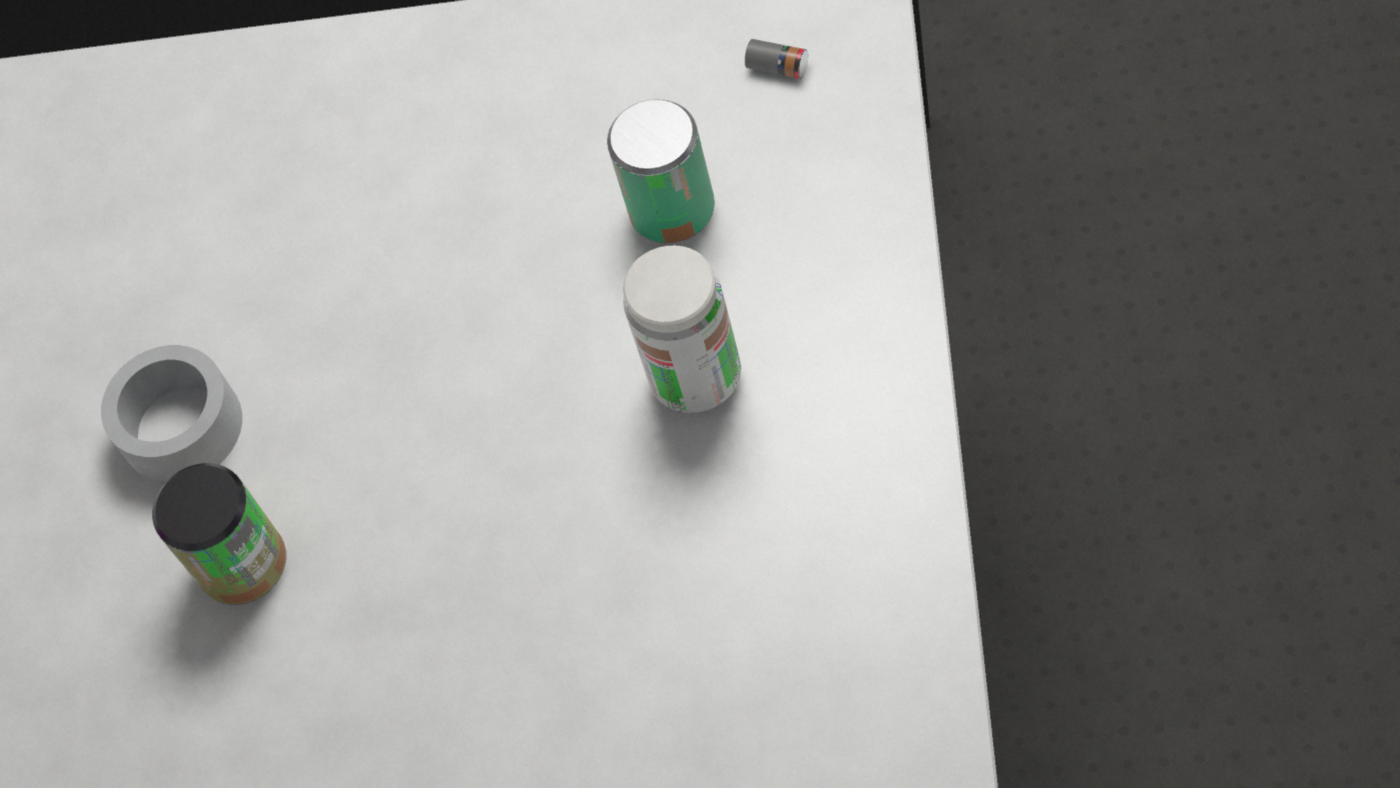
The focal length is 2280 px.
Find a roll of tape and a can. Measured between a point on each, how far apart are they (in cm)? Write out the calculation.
Roll of tape: at (152, 385), depth ≈ 189.0 cm
Can: at (661, 170), depth ≈ 181.3 cm
Gap across the image ≈ 45.7 cm
Depth gap = 189.0 - 181.3 = 7.7 cm
Distance = √(gap across the image² + depth gap²) = √(45.7² + 7.7²) = 46.3 cm
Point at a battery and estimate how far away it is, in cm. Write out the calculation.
Pixel: (776, 58)
Edges: (745, 52), (806, 64)
Apparent size = √((806 - 745)² + (64 - 52)²) = 62 px
True size ≈ 5.4 cm
Depth = focal length · true size / apparent size = 2280 · 5.4 / 62 = 198.6 cm
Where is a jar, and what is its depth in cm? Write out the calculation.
Pixel: (681, 329)
Edges: (636, 344), (728, 313)
Apparent size = √((728 - 636)² + (344 - 313)²) = 97 px
True size ≈ 7.4 cm
Depth = focal length · true size / apparent size = 2280 · 7.4 / 97 = 173.9 cm
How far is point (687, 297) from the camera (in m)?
1.71
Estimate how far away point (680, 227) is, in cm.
188.5
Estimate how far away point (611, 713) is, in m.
1.71
